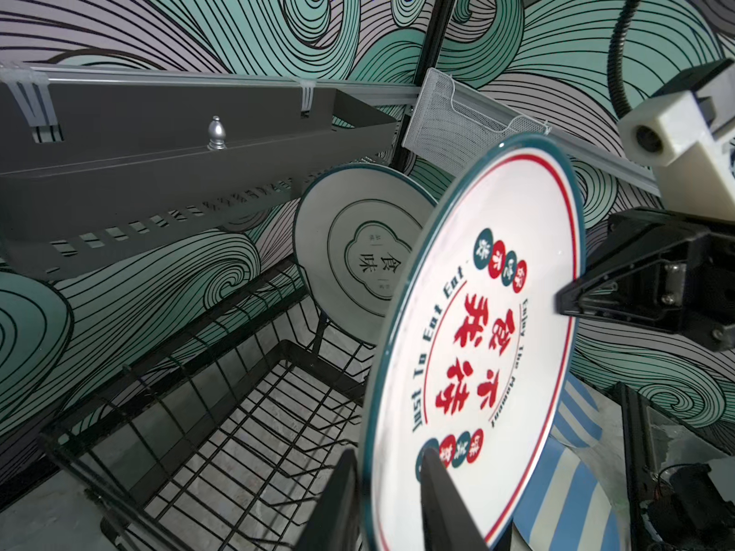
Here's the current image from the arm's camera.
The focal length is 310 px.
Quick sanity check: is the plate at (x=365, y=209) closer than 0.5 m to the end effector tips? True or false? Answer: true
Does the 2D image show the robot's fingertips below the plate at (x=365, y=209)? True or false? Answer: true
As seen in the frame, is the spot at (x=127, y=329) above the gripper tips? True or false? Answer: true
